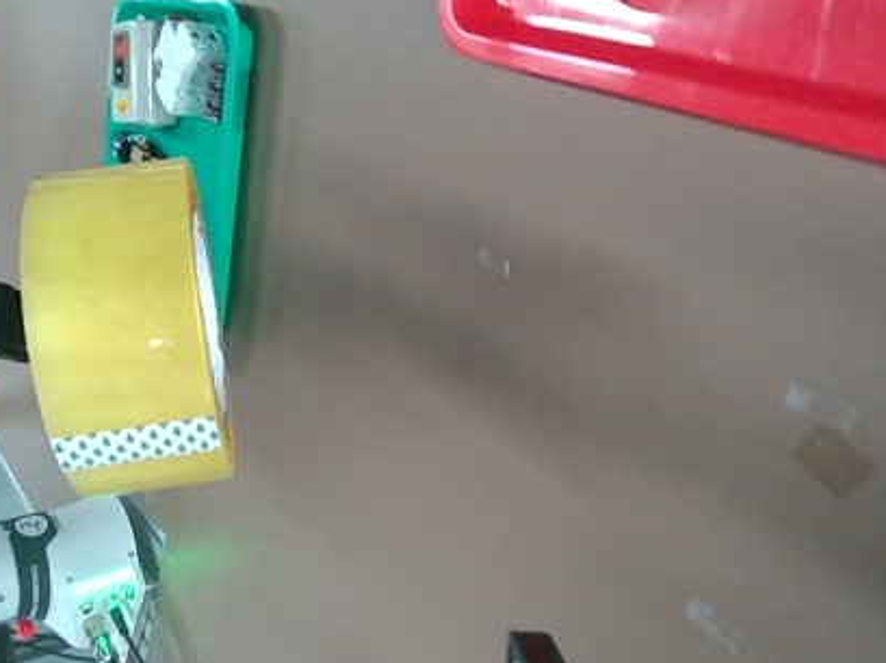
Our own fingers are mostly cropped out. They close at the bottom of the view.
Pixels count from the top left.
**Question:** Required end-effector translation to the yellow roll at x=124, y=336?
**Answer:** left: 6 cm, up: 5 cm, forward: 14 cm

